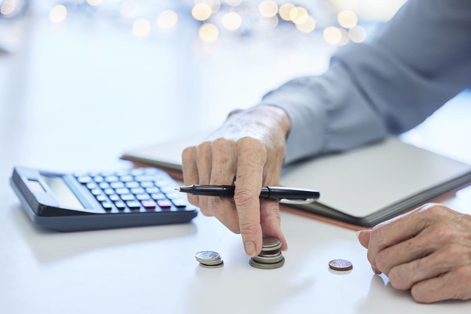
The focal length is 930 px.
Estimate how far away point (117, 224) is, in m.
0.787
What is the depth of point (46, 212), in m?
0.765
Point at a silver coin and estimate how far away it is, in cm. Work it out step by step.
Pixel: (266, 265)
Edges: (249, 263), (282, 264)
Apparent size = sqrt((282 - 249)^2 + (264 - 263)^2) = 33 px
Physical size ≈ 2.7 cm
Depth = focal length * physical size / apparent size = 930 * 2.7 / 33 = 76.1 cm
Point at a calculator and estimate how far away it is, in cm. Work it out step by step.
Pixel: (100, 198)
Edges: (17, 195), (196, 208)
Apparent size = sqrt((196 - 17)^2 + (208 - 195)^2) = 179 px
Physical size ≈ 15.7 cm
Depth = focal length * physical size / apparent size = 930 * 15.7 / 179 = 81.6 cm
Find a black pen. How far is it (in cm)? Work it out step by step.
Pixel: (263, 194)
Edges: (176, 189), (319, 195)
Apparent size = sqrt((319 - 176)^2 + (195 - 189)^2) = 143 px
Physical size ≈ 11.9 cm
Depth = focal length * physical size / apparent size = 930 * 11.9 / 143 = 77.4 cm
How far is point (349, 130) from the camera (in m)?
0.995
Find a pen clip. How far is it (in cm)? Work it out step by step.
Pixel: (297, 201)
Edges: (280, 202), (316, 200)
Apparent size = sqrt((316 - 280)^2 + (202 - 200)^2) = 36 px
Physical size ≈ 3.2 cm
Depth = focal length * physical size / apparent size = 930 * 3.2 / 36 = 82.7 cm
